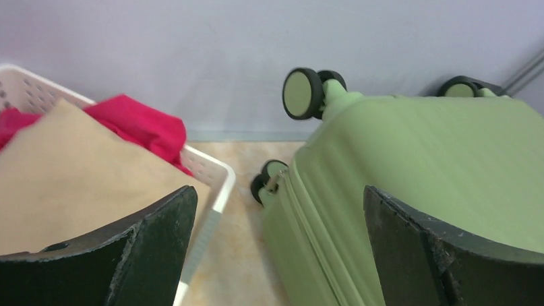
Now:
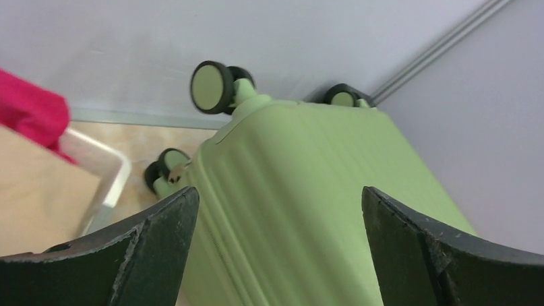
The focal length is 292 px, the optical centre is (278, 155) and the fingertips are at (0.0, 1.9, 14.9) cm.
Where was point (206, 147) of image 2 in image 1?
[300, 152]
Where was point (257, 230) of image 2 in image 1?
[354, 235]
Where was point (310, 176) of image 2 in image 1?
[409, 171]
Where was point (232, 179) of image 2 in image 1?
[326, 182]
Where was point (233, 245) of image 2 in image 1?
[331, 251]
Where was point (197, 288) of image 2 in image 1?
[301, 296]
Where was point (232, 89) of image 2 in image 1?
[322, 92]
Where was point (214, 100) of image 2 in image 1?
[304, 105]
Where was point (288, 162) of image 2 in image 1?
[383, 158]
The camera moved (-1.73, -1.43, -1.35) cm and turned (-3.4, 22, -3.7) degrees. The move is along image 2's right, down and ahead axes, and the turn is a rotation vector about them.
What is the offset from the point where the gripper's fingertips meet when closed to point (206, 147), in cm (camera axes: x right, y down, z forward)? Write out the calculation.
In image 1: (300, 152)
Lens distortion: small
Without the rotation = (300, 152) rotated by (3.4, -22, 3.7) degrees = (186, 132)
Parallax in x = 186 - 206 = -20 px
Pixels from centre = 186 - 278 = -92 px
Depth = (focal length * move right - pixels from centre * move ahead) / parallax = (292 * (-1.73) - (-92) * (-1.35)) / (-20) = (-505.16 - 124.2) / (-20) = -629.36 / (-20) = 31.5 cm
Right of the camera = (x - centre x) * depth / focal length = (206 - 278) * 31.5 / 292 = -7.8 cm
Down from the camera = (y - centre y) * depth / focal length = (147 - 155) * 31.5 / 292 = -0.9 cm
Offset = (right, down, depth) - fingertips = (-7.8, -0.9, 31.5) - (0.0, 1.9, 14.9) = (-7.8, -2.8, 16.6) cm
If I closed now, would that point be between the fingertips? no
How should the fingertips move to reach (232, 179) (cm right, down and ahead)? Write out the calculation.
In image 1: (326, 182)
Lens distortion: small
Without the rotation = (326, 182) rotated by (3.4, -22, 3.7) degrees = (211, 164)
Parallax in x = 211 - 232 = -21 px
Pixels from centre = 211 - 278 = -67 px
Depth = (focal length * move right - pixels from centre * move ahead) / parallax = (292 * (-1.73) - (-67) * (-1.35)) / (-21) = (-505.16 - 90.45) / (-21) = -595.61 / (-21) = 28.4 cm
Right of the camera = (x - centre x) * depth / focal length = (232 - 278) * 28.4 / 292 = -4.5 cm
Down from the camera = (y - centre y) * depth / focal length = (179 - 155) * 28.4 / 292 = 2.3 cm
Offset = (right, down, depth) - fingertips = (-4.5, 2.3, 28.4) - (0.0, 1.9, 14.9) = (-4.5, 0.4, 13.5) cm
If I closed now, would that point be between the fingertips? no
